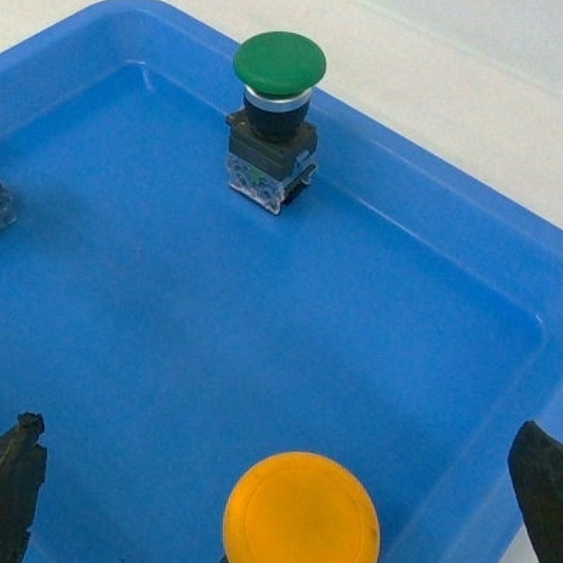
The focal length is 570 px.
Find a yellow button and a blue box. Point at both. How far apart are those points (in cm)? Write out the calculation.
Yellow button: pixel (300, 535), depth ≈ 13.6 cm
Blue box: pixel (559, 265), depth ≈ 23.6 cm
Difference in the image plane ≈ 14.2 cm
Depth difference = 23.6 - 13.6 = 10.0 cm
Distance = sqrt(difference in the image plane^2 + depth difference^2) = sqrt(14.2^2 + 10.0^2) = 17.4 cm
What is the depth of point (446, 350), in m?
0.244
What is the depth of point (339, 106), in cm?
28.1
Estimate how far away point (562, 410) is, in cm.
19.8
